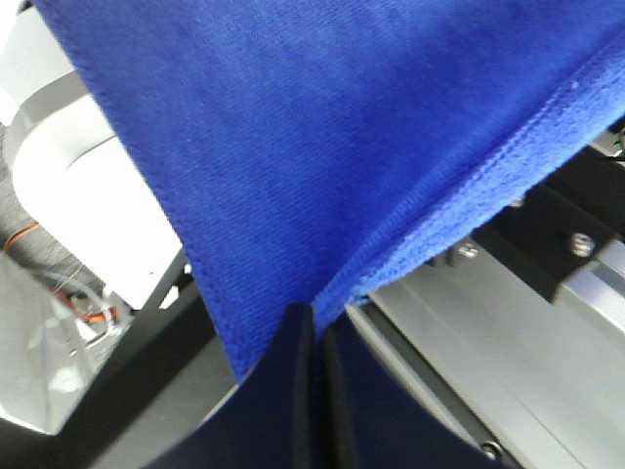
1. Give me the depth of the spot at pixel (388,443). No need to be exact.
~6 centimetres
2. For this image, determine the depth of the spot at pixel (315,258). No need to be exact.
~13 centimetres
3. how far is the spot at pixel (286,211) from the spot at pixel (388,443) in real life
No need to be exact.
~8 centimetres
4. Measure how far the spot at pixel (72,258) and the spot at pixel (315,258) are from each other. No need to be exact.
~113 centimetres
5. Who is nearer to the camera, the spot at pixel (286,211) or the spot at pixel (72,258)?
the spot at pixel (286,211)
